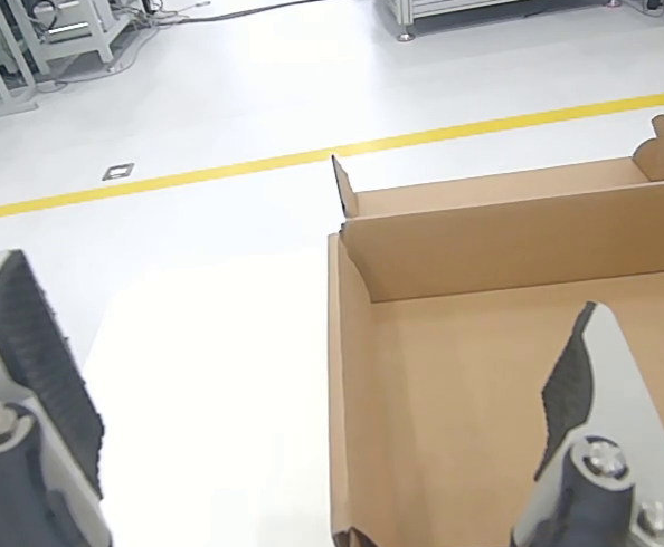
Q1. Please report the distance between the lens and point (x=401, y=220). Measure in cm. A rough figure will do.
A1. Looks like 38 cm.

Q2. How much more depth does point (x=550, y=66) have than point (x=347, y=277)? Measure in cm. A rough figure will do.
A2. Point (x=550, y=66) is farther by 209 cm.

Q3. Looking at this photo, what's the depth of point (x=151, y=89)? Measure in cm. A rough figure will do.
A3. The depth is 296 cm.

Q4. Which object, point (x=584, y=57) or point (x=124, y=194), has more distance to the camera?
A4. Point (x=584, y=57) is farther.

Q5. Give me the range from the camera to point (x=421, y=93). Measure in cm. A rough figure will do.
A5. It's roughly 242 cm from the lens.

